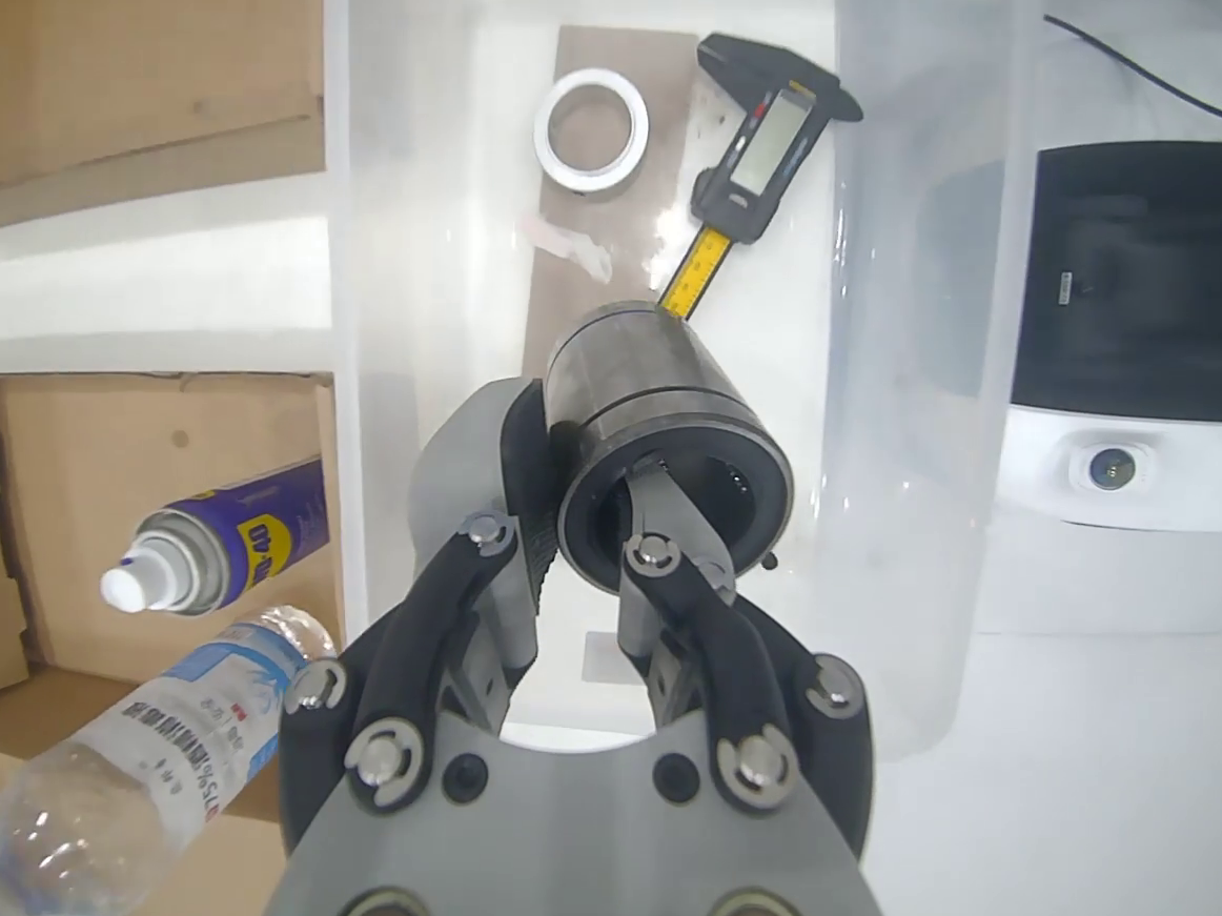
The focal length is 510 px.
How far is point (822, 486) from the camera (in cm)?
23.5
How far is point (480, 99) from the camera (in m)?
0.231
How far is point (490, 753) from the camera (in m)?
0.062
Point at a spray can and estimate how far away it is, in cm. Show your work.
Location: (224, 538)
Edges: (201, 494), (234, 600)
Size in the image = √((234 − 201)² + (600 − 494)²) = 111 px
True size ≈ 4.2 cm
Distance from the camera = focal length × true size ÷ size in the image = 510 × 4.2 ÷ 111 = 19.3 cm
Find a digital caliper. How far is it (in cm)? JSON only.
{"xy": [764, 149], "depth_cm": 20.3}
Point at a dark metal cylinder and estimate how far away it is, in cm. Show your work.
Location: (665, 391)
Edges: (553, 457), (763, 426)
Size in the image = √((763 − 553)² + (457 − 426)²) = 212 px
True size ≈ 4.8 cm
Distance from the camera = focal length × true size ÷ size in the image = 510 × 4.8 ÷ 212 = 11.5 cm
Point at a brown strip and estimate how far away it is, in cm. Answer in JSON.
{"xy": [565, 305], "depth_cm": 23.9}
